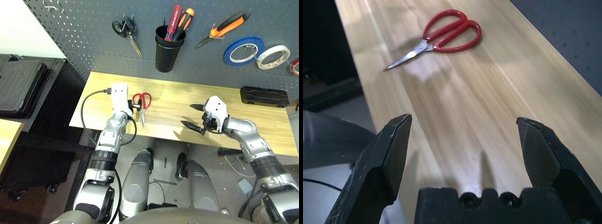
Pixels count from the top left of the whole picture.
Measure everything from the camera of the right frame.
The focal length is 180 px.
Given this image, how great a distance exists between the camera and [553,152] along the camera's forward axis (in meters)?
0.086

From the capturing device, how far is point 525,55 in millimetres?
285

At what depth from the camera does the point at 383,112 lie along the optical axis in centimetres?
24.7

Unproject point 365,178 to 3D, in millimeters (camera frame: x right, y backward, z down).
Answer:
(-32, -69, 25)

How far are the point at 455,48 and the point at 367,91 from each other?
0.480 feet

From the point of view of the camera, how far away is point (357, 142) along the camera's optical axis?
0.366 meters

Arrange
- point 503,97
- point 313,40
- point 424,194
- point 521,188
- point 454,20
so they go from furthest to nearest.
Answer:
point 313,40 > point 454,20 > point 503,97 > point 521,188 > point 424,194

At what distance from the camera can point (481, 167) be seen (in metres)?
0.212

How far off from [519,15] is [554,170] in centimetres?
31.8

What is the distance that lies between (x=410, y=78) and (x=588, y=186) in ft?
0.790

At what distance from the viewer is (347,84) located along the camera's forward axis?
877mm

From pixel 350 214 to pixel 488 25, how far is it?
328 millimetres

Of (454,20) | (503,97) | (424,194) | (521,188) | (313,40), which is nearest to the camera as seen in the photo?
(424,194)

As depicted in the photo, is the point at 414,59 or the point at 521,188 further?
the point at 414,59

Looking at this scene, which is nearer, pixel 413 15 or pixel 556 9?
pixel 556 9

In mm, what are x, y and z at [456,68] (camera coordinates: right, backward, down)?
(9, -277, -63)

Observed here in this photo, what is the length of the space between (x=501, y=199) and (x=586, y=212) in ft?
0.116

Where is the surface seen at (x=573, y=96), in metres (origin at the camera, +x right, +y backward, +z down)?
(0.166, -0.249, -0.019)

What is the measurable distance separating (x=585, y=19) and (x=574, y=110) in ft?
0.377

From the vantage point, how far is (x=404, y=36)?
30.7 centimetres

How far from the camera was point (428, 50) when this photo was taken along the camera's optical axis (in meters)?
0.292

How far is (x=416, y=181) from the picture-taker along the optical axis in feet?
0.679
